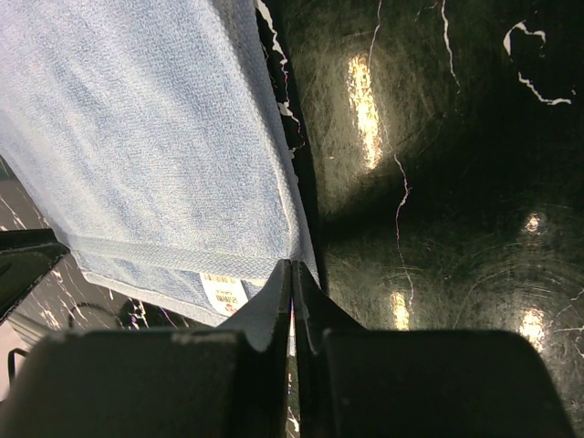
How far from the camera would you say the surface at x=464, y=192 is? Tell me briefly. Depth: 10.9 centimetres.
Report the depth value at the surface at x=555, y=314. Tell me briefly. About 11.4 centimetres.
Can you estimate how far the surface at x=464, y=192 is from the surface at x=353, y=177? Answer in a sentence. They're about 3.7 centimetres apart.
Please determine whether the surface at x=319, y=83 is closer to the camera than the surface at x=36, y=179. yes
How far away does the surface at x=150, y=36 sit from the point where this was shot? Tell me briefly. Roughly 13.1 centimetres.
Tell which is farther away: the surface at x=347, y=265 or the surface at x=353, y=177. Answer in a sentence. That's the surface at x=347, y=265.
